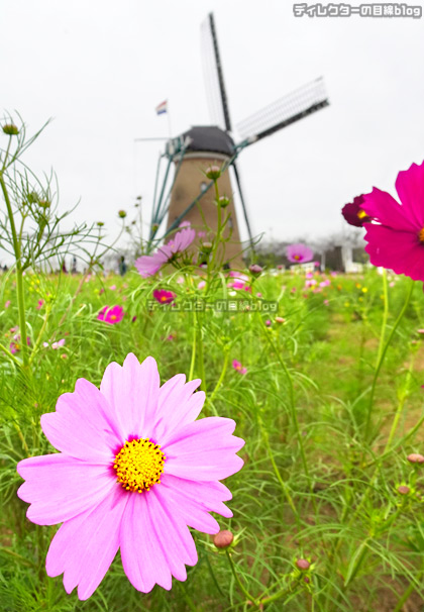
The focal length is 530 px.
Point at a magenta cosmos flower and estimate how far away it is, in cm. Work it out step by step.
Pixel: (130, 477)
Endpoints: (78, 594), (179, 374)
Apparent span = sqrt((179 - 78)**2 + (594 - 374)**2) = 242 px
True span ~ 7.8 cm
Depth = focal length * true span / apparent span = 530 * 7.8 / 242 = 17.1 cm
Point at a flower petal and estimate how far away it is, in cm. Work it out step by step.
Pixel: (88, 544)
Endpoints: (65, 588), (121, 489)
Apparent span = sqrt((121 - 65)**2 + (588 - 489)**2) = 114 px
True span ~ 3.5 cm
Depth = focal length * true span / apparent span = 530 * 3.5 / 114 = 16.3 cm
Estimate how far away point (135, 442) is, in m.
0.175
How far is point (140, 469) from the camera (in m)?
0.172
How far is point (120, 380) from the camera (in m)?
0.177
